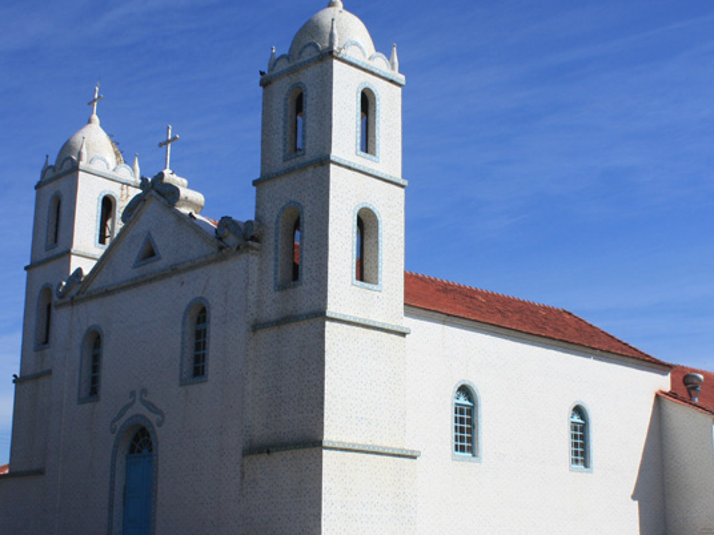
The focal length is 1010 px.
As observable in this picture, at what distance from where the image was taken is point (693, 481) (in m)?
29.2

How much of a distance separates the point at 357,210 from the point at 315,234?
1.07 m

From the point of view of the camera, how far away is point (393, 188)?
20783mm

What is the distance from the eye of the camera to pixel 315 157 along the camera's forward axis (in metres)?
20.1

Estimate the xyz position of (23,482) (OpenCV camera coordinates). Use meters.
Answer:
(-8.38, 5.41, 25.88)

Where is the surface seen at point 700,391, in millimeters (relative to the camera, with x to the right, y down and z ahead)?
(11018, 4001, 32033)

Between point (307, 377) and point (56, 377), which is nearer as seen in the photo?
point (307, 377)

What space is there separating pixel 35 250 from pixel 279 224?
10632mm

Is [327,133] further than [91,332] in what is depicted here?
No

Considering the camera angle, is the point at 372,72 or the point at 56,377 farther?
the point at 56,377

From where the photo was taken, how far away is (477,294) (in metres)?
27.8

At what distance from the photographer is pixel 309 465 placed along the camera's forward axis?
716 inches

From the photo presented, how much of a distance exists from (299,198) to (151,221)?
4.97 metres

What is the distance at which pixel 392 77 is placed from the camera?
21.4 meters

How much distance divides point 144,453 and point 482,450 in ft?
25.7

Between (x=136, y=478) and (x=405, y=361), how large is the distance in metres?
6.65

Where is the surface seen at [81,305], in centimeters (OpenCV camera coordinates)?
(-671, 93, 2510)

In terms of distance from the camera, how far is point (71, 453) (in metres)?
24.0

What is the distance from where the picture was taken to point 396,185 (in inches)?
819

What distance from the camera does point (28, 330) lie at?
27637 millimetres

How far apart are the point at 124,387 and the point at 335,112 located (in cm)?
803
